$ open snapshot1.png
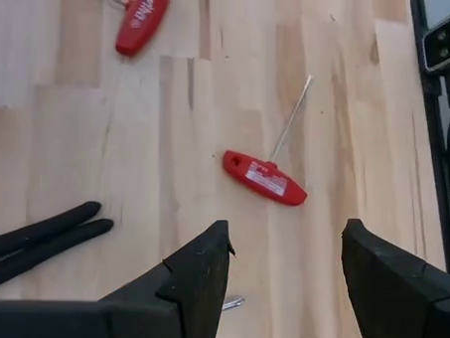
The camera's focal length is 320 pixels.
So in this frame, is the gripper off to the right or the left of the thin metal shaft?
left
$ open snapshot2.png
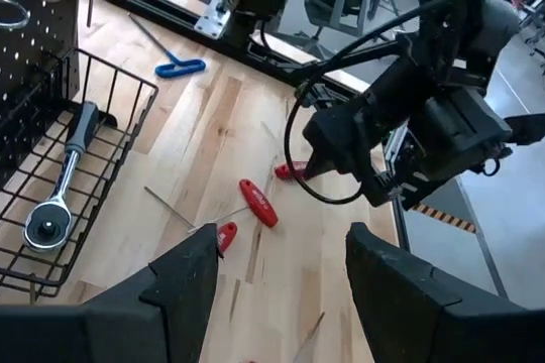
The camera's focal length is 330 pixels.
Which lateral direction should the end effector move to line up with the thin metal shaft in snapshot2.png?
left
